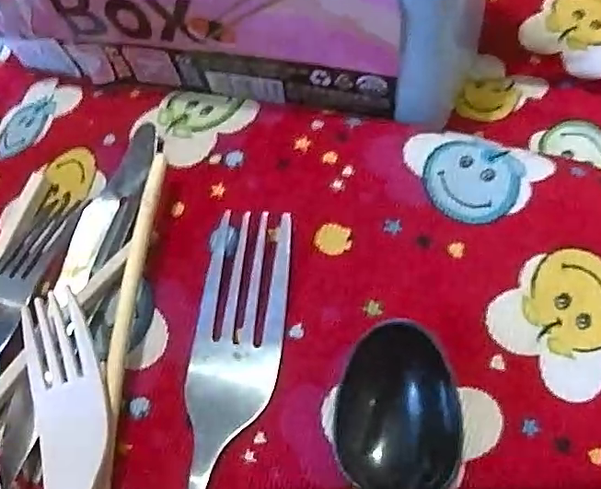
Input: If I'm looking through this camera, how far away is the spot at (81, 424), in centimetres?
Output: roughly 12.7 centimetres
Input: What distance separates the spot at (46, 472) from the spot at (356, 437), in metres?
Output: roughly 0.080 metres
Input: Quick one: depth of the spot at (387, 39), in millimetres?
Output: roughly 139 millimetres
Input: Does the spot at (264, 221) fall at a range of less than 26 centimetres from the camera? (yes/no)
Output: yes
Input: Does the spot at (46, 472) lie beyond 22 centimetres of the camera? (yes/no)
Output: no
